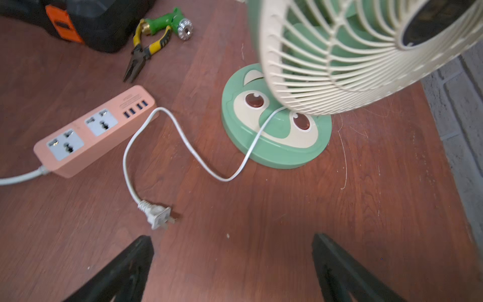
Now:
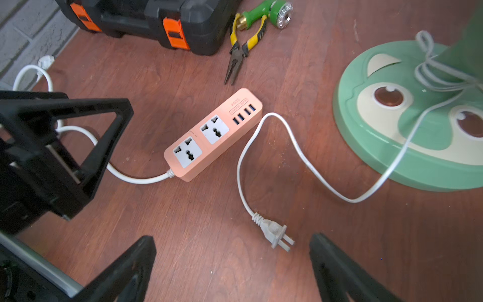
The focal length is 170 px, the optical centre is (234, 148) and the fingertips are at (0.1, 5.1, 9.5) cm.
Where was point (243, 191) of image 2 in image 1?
[131, 181]
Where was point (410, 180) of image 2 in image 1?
[267, 161]
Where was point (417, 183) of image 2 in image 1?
[272, 163]
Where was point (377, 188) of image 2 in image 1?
[242, 167]
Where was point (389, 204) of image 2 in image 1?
[255, 181]
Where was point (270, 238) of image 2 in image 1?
[151, 221]
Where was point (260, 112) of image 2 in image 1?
[152, 107]
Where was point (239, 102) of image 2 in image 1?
[131, 97]
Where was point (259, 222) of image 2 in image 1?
[144, 208]
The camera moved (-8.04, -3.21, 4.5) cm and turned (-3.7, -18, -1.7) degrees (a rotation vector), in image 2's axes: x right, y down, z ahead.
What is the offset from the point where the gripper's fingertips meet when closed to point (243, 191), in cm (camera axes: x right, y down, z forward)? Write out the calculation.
In image 1: (131, 181)
Lens distortion: small
With the camera's turn undone = (131, 181) rotated by (3.7, 18, 1.7) degrees = (194, 164)
Parallax in x = 194 - 243 = -49 px
Pixels from centre = 194 - 234 = -40 px
Depth = (focal length * move right - pixels from centre * move ahead) / parallax = (170 * (-8.04) - (-40) * 4.5) / (-49) = (-1366.8 - (-180)) / (-49) = -1186.8 / (-49) = 24.2 cm
Right of the camera: about 1.3 cm
Down from the camera: about 5.7 cm
From the fingertips = (right, down, depth) - fingertips = (1.3, 5.7, 24.2) - (0.1, 5.1, 9.5) = (1.2, 0.6, 14.7) cm
Between the fingers? no
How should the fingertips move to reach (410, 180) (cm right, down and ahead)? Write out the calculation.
In image 1: (267, 161)
Lens distortion: small
With the camera's turn undone = (267, 161) rotated by (3.7, 18, 1.7) degrees = (328, 153)
Parallax in x = 328 - 410 = -82 px
Pixels from centre = 328 - 234 = 94 px
Depth = (focal length * move right - pixels from centre * move ahead) / parallax = (170 * (-8.04) - 94 * 4.5) / (-82) = (-1366.8 - 423) / (-82) = -1789.8 / (-82) = 21.8 cm
Right of the camera: about 22.7 cm
Down from the camera: about 3.8 cm
From the fingertips = (right, down, depth) - fingertips = (22.7, 3.8, 21.8) - (0.1, 5.1, 9.5) = (22.6, -1.3, 12.3) cm
Between the fingers? no
